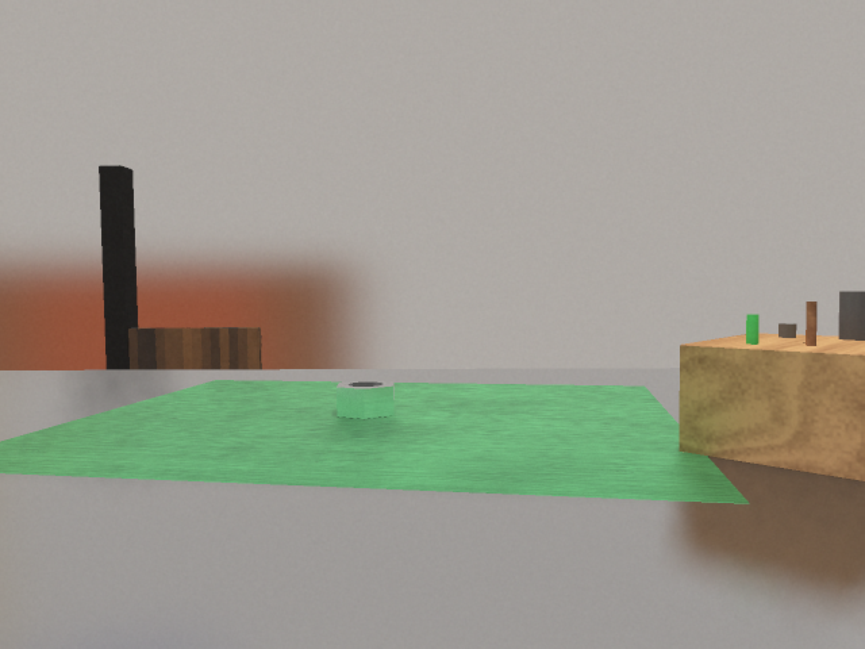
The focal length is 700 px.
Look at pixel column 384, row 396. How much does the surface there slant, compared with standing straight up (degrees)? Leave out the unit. 0
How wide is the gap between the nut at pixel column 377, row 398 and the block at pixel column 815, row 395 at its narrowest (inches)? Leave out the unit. 7.4
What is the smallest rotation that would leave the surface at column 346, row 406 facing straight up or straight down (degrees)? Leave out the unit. 90
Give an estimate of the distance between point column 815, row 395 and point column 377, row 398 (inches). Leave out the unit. 10.2
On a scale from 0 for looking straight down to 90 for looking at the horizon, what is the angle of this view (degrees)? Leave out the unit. 87
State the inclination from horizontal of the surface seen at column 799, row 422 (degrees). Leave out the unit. 90
